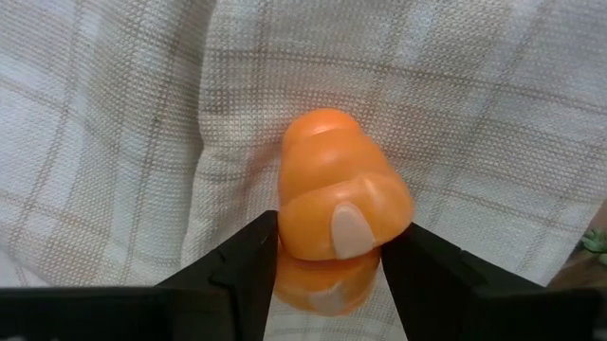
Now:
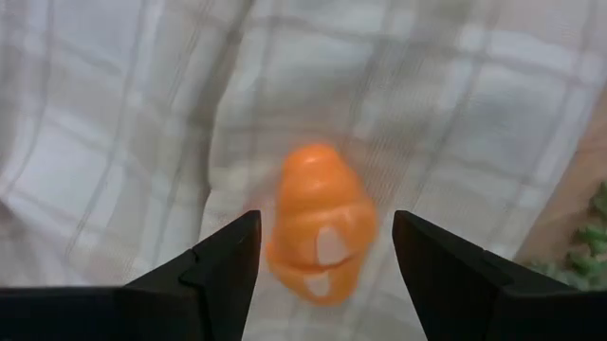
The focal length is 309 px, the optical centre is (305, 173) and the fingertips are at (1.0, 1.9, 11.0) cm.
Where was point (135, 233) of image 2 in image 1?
[103, 212]
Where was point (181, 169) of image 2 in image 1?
[160, 120]
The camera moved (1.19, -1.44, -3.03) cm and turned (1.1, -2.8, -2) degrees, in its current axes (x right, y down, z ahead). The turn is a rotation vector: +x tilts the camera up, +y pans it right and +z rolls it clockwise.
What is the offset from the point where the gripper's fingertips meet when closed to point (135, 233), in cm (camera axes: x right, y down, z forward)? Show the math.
Match in image 1: (103, 212)
Lens distortion: small
With the camera's turn undone = (103, 212) rotated by (-1.1, 2.8, 2) degrees = (122, 210)
Disparity in y = 210 - 233 = -23 px
Pixels from centre = 210 - 173 = 37 px
Depth = (focal length * move down - pixels from centre * move ahead) / disparity = (309 * (-1.44) - 37 * (-3.03)) / (-23) = (-444.96 - (-112.11)) / (-23) = -332.85 / (-23) = 14.5 cm
Right of the camera = (x - centre x) * depth / focal length = (135 - 305) * 14.5 / 309 = -8.0 cm
Down from the camera = (y - centre y) * depth / focal length = (233 - 173) * 14.5 / 309 = 2.8 cm
From the fingertips = (right, down, depth) - fingertips = (-8.0, 2.8, 14.5) - (1.0, 1.9, 11.0) = (-9.0, 0.9, 3.5) cm
Would closing now pinch that exact spot? no
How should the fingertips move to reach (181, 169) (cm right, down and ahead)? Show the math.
Match in image 1: (160, 120)
Lens distortion: small
With the camera's turn undone = (160, 120) rotated by (-1.1, 2.8, 2) degrees = (180, 122)
Disparity in y = 122 - 169 = -47 px
Pixels from centre = 122 - 173 = -51 px
Depth = (focal length * move down - pixels from centre * move ahead) / disparity = (309 * (-1.44) - (-51) * (-3.03)) / (-47) = (-444.96 - 154.53) / (-47) = -599.49 / (-47) = 12.8 cm
Right of the camera = (x - centre x) * depth / focal length = (181 - 305) * 12.8 / 309 = -5.1 cm
Down from the camera = (y - centre y) * depth / focal length = (169 - 173) * 12.8 / 309 = -0.2 cm
From the fingertips = (right, down, depth) - fingertips = (-5.1, -0.2, 12.8) - (1.0, 1.9, 11.0) = (-6.1, -2.1, 1.8) cm
Would closing now pinch that exact spot? no
